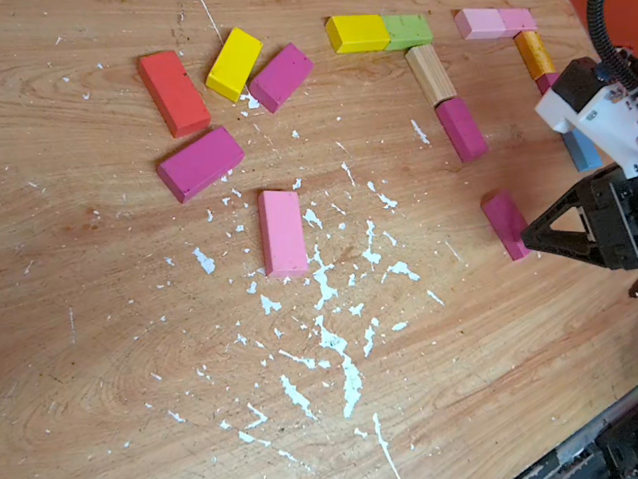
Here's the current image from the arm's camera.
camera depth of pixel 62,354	279 millimeters
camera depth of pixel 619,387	475 millimeters
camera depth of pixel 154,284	315 millimeters
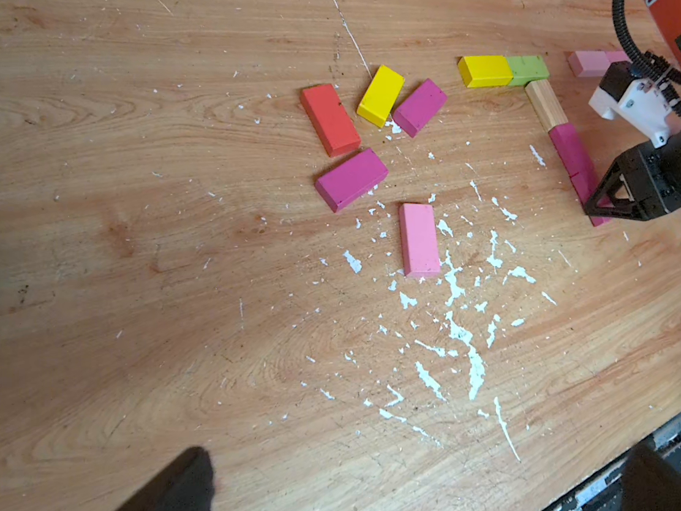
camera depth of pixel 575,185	427 millimeters
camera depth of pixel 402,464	310 millimeters
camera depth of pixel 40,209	314 millimeters
